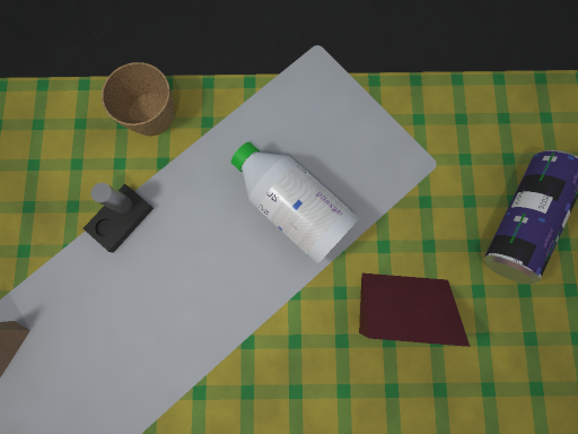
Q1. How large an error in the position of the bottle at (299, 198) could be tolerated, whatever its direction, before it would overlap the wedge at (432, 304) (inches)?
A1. Around 1.6 in

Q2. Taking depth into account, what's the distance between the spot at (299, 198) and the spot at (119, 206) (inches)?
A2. Around 7.3 in

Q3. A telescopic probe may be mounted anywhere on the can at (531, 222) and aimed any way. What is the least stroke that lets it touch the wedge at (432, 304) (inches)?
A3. Around 1.6 in

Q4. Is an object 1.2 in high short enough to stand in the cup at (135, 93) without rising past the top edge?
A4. Yes

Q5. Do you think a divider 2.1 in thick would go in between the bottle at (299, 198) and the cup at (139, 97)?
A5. Yes

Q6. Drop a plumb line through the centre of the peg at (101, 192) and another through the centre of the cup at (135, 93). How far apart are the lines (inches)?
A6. Around 4.3 in

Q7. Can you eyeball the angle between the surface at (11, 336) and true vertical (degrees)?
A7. Around 11°

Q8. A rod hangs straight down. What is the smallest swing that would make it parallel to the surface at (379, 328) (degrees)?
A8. Around 49°

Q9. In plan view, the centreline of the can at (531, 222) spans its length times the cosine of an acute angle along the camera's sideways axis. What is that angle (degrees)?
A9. Around 60°

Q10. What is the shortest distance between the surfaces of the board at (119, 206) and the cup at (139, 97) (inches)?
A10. Around 2.3 in

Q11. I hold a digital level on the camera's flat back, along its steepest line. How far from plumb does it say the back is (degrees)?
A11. Around 79°

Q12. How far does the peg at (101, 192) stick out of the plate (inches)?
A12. Around 2.0 in

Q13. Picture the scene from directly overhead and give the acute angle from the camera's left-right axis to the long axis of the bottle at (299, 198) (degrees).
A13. Around 43°

